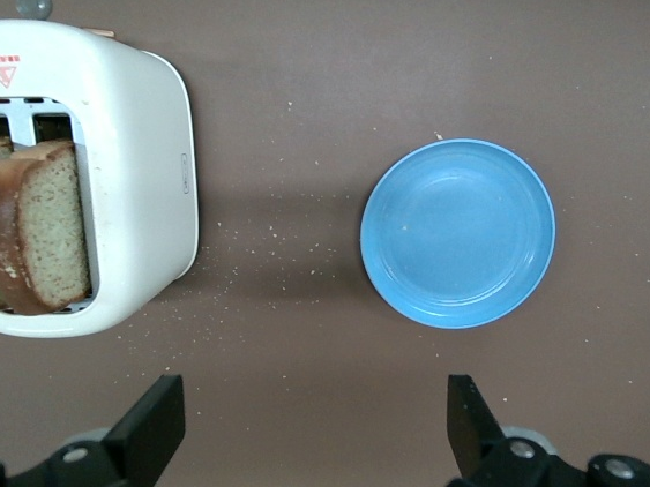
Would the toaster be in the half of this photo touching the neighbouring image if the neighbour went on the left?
Yes
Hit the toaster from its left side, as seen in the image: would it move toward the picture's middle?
Yes
